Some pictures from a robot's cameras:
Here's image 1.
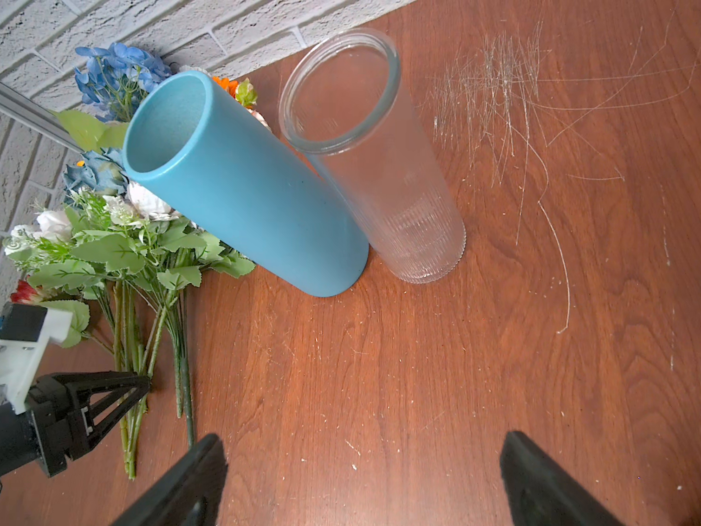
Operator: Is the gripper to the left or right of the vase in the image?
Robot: right
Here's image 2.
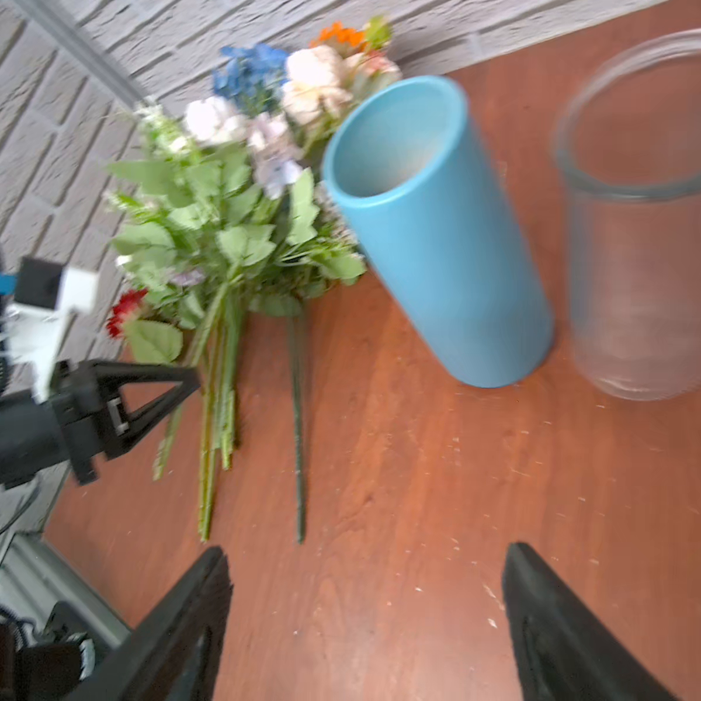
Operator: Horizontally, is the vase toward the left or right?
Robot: right
